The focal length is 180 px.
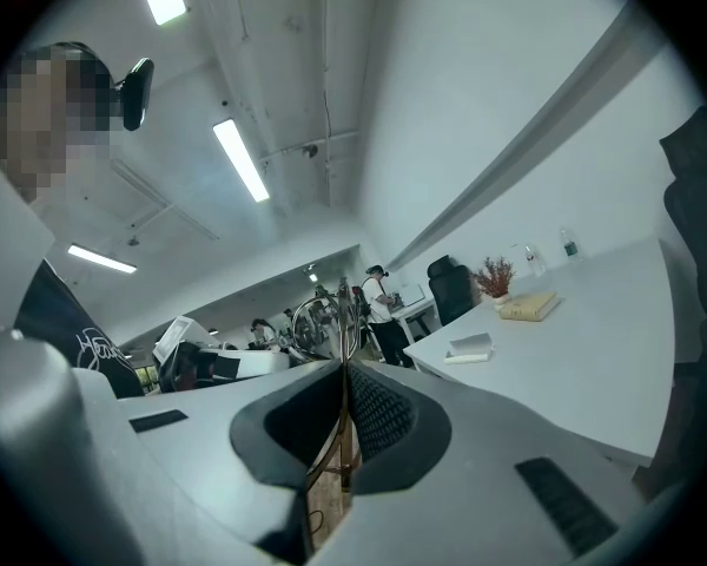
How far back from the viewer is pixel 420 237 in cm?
192.6

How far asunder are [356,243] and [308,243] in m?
0.923

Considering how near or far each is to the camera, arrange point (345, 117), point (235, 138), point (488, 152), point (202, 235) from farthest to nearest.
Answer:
point (202, 235)
point (345, 117)
point (235, 138)
point (488, 152)

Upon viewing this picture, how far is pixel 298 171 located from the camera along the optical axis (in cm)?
237.9

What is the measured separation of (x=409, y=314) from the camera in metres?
2.119

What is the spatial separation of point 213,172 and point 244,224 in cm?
140.8

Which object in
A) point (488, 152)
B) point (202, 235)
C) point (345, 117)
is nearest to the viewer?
point (488, 152)

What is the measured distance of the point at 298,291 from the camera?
4.579 m

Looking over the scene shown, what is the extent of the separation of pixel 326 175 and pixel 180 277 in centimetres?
353.0

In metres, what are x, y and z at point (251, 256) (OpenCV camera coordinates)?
(-1.931, -0.493, 3.076)

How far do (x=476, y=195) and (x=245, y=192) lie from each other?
3058 millimetres

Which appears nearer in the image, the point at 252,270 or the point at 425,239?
the point at 425,239

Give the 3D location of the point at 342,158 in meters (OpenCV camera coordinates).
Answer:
(-0.154, -1.838, 2.304)

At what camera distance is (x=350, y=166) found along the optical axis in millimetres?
2537

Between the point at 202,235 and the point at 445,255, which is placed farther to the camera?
the point at 202,235

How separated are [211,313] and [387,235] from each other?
488.6cm

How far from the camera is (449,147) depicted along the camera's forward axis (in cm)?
97.1

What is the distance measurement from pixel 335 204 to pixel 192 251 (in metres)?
3.161

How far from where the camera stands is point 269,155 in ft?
5.847

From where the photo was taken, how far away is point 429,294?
7.681 ft

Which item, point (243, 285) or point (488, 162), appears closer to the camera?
point (488, 162)

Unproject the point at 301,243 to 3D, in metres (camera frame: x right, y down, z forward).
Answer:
(-0.990, -0.744, 3.239)

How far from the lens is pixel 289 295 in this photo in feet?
14.846
